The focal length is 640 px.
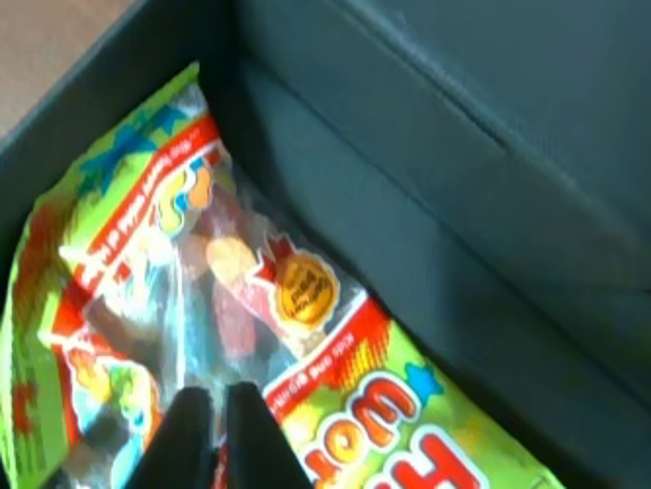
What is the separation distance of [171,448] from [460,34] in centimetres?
10.4

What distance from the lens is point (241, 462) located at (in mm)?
70

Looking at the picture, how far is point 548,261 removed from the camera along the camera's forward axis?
168mm

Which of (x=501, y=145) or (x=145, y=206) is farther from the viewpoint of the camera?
(x=145, y=206)

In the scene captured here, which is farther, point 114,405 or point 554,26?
point 114,405

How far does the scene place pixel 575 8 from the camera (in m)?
0.152

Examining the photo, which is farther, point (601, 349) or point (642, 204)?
point (601, 349)

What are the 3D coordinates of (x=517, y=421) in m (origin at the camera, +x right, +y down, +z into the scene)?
(0.056, 0.053, 0.207)

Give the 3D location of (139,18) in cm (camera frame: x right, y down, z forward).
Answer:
(-3.9, -4.8, 12.8)

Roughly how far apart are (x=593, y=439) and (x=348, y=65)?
13.6cm

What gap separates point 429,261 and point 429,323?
1.9 cm

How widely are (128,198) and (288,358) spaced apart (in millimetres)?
64

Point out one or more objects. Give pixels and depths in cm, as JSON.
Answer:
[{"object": "bag", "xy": [120, 282], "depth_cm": 16.6}, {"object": "container wall", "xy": [466, 114], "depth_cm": 13.2}]

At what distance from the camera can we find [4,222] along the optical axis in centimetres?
14.8

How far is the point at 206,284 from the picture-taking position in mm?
172

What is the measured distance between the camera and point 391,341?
0.645 ft

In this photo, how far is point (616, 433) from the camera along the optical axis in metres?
0.209

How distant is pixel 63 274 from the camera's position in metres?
0.164
